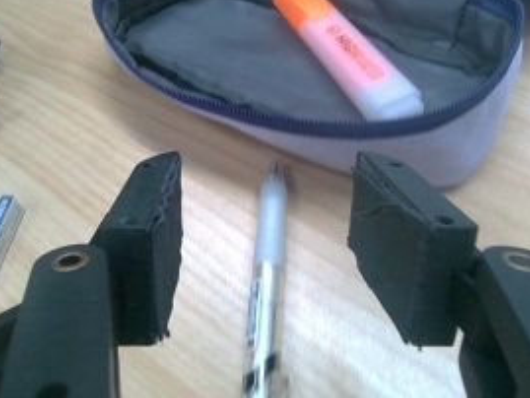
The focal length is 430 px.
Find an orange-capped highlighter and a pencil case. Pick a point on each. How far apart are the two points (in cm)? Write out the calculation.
Orange-capped highlighter: at (379, 87), depth ≈ 19.2 cm
Pencil case: at (199, 34), depth ≈ 26.6 cm
Difference in the image plane ≈ 9.7 cm
Depth difference = 26.6 − 19.2 = 7.4 cm
Straight-line distance = √(difference in the image plane² + depth difference²) = √(9.7² + 7.4²) = 12.2 cm
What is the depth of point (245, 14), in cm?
27.5
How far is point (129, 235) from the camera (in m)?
0.071
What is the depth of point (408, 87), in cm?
18.8
